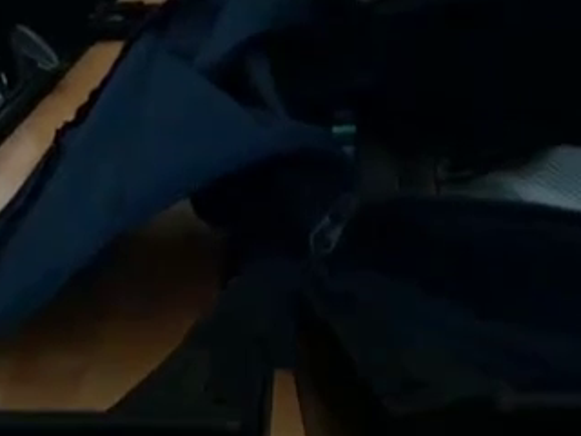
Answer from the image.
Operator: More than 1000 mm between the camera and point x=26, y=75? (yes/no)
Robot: no
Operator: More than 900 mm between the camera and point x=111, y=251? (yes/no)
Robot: no
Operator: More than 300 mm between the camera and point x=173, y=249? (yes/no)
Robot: yes
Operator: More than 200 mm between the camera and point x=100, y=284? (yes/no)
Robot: yes
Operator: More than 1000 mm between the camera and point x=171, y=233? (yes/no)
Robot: no
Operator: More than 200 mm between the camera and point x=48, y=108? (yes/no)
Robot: yes
